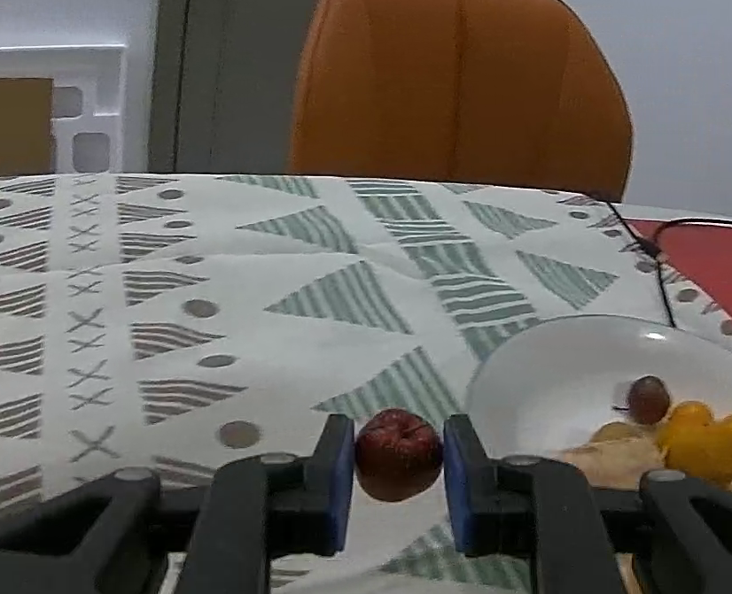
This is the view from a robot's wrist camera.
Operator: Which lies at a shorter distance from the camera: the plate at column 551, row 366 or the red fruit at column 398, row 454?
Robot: red fruit
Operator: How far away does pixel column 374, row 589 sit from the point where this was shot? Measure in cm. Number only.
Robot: 22.2
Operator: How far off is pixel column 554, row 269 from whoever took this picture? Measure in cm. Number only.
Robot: 44.4
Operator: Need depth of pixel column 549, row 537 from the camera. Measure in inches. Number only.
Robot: 3.1
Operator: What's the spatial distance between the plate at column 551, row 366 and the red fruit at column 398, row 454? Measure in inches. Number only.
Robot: 7.5
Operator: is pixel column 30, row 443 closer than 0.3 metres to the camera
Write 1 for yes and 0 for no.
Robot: 1
